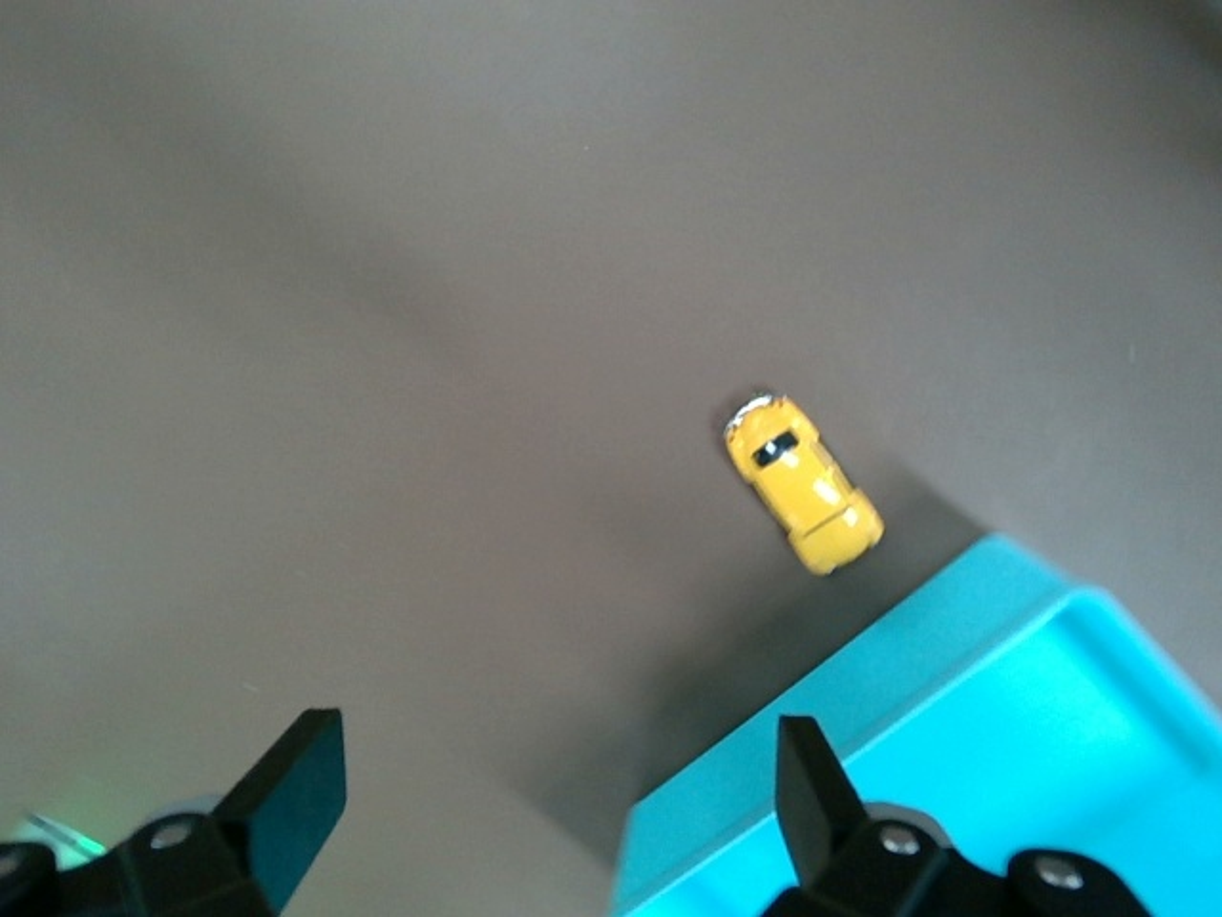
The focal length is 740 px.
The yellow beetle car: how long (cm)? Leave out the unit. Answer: 10.5
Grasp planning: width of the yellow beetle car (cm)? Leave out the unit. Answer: 4.3
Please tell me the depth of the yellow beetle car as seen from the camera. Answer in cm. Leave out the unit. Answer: 39.9
